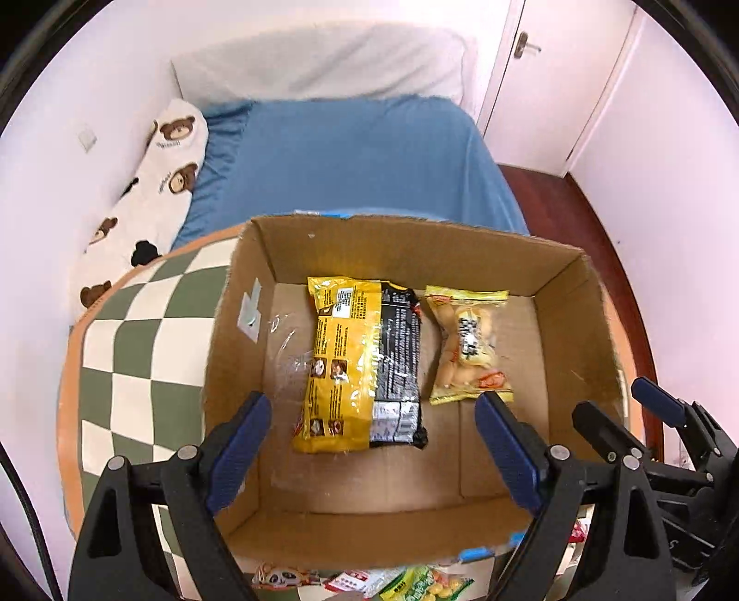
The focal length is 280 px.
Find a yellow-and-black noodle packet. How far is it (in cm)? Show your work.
Position in the image: (365, 365)
Opposite edges: (360, 280), (360, 450)
Size in pixels = 450 - 280 = 170 px
Actual size ≈ 14.7 cm
Depth = focal length * actual size / size in pixels = 280 * 14.7 / 170 = 24.2 cm
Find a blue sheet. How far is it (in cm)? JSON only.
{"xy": [351, 157], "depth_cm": 89.4}
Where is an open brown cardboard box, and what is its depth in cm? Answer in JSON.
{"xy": [407, 250], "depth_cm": 23.5}
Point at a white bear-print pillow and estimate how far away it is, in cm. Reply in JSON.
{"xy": [157, 180], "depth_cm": 72.5}
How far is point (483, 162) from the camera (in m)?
0.904
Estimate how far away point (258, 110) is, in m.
1.000
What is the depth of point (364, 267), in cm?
25.6
